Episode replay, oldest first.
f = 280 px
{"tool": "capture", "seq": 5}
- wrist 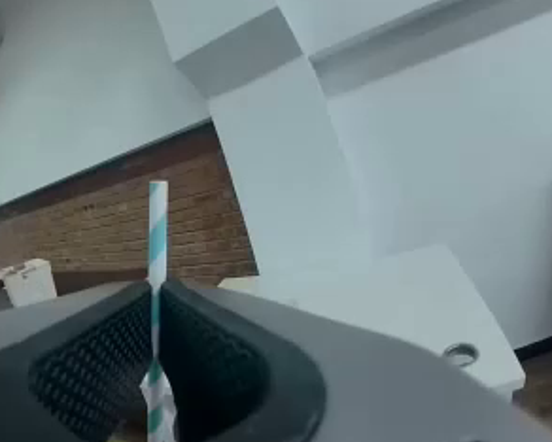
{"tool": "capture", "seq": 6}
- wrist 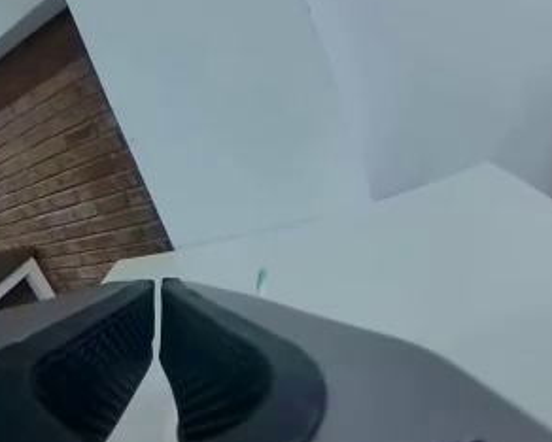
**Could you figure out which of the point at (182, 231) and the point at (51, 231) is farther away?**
point at (51, 231)

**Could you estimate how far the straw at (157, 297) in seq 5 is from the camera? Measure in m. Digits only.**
0.104

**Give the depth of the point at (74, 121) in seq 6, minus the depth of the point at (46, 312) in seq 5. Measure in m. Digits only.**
0.547

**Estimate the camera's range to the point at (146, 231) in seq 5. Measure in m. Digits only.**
1.452

